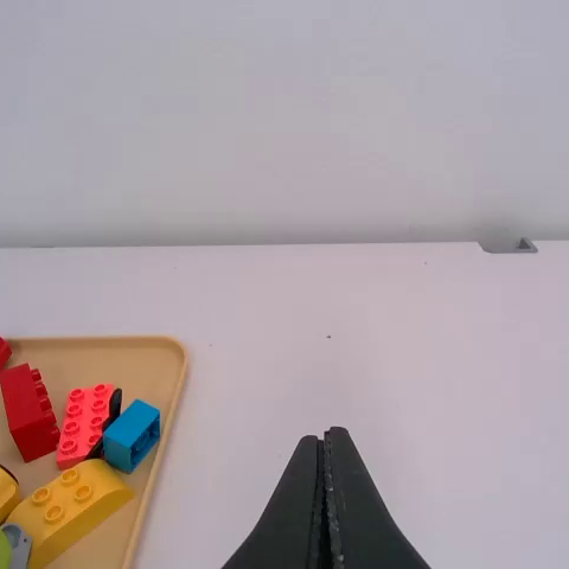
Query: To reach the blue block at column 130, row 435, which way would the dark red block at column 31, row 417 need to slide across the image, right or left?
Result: right
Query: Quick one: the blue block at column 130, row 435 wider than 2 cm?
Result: Yes.
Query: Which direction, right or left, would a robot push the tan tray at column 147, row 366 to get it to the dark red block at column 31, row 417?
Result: left
